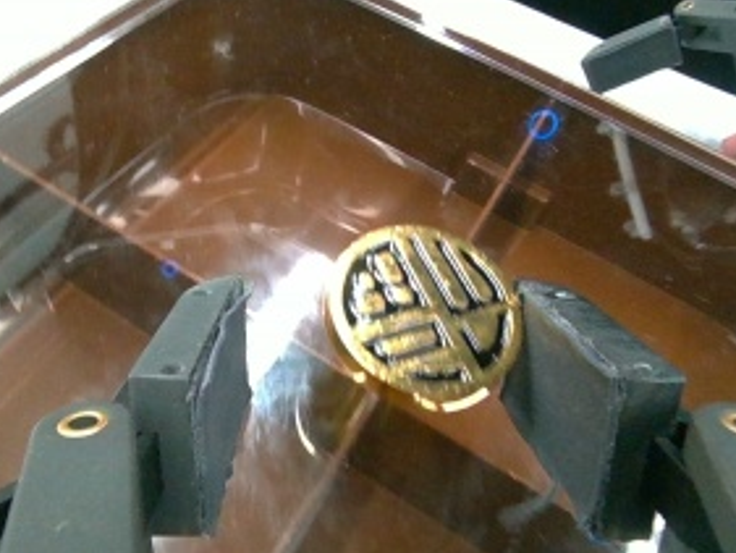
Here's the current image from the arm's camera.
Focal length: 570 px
Question: If you stretched a string from the spot at x=79, y=3 straight to the spot at x=700, y=127, how long would it be?
Answer: around 319 millimeters

Question: I'd like to know how much farther the spot at x=79, y=3 is than the spot at x=564, y=210 from where the camera is.
Answer: around 68 millimeters

Question: Tell me how far into the scene the spot at x=567, y=108 sits, measured from the camera.
Answer: around 189 millimeters

Question: Along the viewing direction, how far away is the spot at x=700, y=127?
Answer: around 296 millimeters

